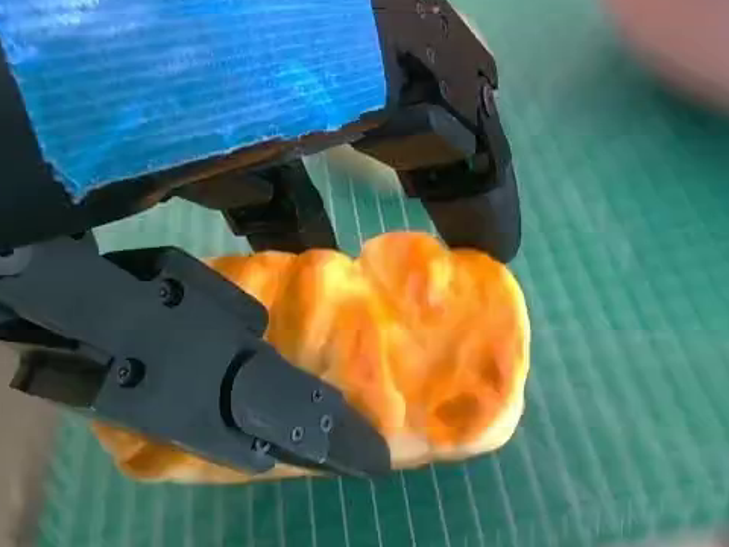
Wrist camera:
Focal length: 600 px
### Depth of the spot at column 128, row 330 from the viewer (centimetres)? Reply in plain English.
Maybe 8.1 cm.

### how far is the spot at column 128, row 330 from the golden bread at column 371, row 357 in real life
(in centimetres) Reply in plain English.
My estimate is 6.6 cm.

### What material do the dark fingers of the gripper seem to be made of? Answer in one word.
plastic

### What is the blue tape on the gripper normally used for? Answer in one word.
sticking

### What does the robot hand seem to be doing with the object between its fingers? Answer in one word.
grasping

